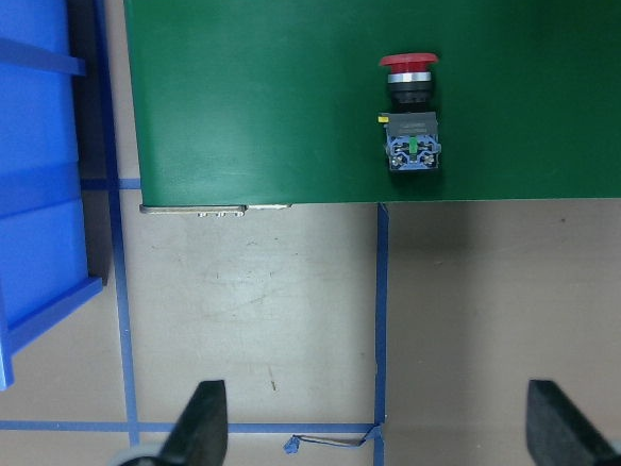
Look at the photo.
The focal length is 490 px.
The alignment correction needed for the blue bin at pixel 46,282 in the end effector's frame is 0.24 metres to the left and 0.02 metres down.
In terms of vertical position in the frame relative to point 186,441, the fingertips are further up.
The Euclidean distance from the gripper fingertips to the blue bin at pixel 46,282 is 0.33 metres.
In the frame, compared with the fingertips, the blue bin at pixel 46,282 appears higher.
